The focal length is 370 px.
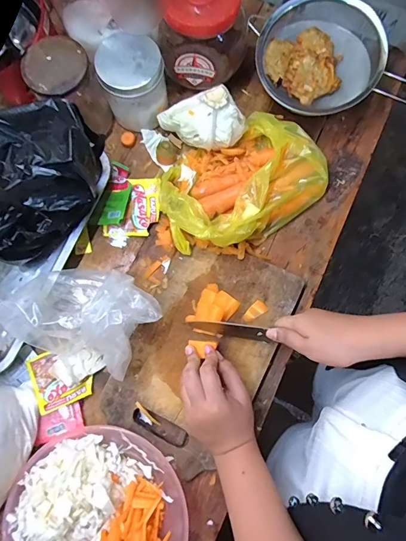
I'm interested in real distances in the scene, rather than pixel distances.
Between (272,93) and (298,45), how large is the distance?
90 mm

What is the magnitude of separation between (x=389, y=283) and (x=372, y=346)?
102.4cm

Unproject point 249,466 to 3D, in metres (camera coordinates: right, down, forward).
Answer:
(0.051, 0.212, 0.401)

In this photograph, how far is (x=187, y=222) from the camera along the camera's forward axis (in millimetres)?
488

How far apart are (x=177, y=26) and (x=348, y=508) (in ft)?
1.755

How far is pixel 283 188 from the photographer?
0.519 m

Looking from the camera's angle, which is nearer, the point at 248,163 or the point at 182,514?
the point at 182,514

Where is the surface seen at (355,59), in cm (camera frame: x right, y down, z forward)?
(22.3, -30.9, 54.2)

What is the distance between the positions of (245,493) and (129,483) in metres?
0.163

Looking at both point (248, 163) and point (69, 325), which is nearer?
point (69, 325)

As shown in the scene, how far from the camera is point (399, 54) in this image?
0.593 m

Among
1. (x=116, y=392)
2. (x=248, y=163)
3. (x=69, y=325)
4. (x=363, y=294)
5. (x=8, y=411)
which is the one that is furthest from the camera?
(x=363, y=294)

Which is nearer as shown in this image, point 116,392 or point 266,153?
point 116,392

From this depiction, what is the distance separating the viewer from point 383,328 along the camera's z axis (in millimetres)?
384

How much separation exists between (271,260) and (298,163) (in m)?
0.143

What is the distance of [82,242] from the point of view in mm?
544

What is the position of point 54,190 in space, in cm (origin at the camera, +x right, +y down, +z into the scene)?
(-17.5, -9.4, 43.8)

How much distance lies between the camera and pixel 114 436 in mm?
468

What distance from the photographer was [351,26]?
0.534 meters

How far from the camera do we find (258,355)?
1.617 feet

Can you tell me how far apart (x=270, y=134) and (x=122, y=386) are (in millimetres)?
399

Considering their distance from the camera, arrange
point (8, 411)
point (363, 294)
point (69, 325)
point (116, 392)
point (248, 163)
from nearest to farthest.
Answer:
point (69, 325) < point (8, 411) < point (116, 392) < point (248, 163) < point (363, 294)

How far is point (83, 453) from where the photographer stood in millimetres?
453
